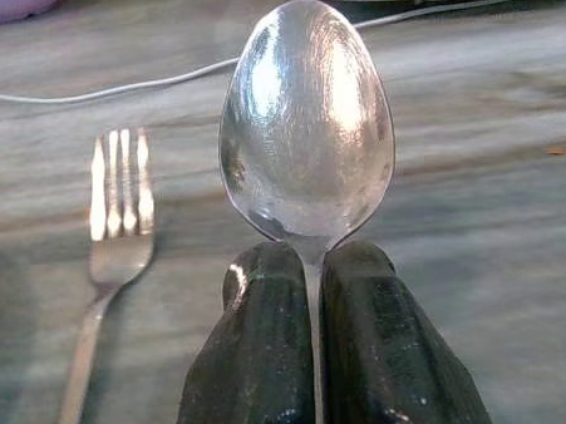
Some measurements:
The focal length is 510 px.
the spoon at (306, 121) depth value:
5 in
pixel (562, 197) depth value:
7 in
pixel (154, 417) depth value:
5 in
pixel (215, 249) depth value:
7 in
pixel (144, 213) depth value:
7 in
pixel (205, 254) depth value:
7 in
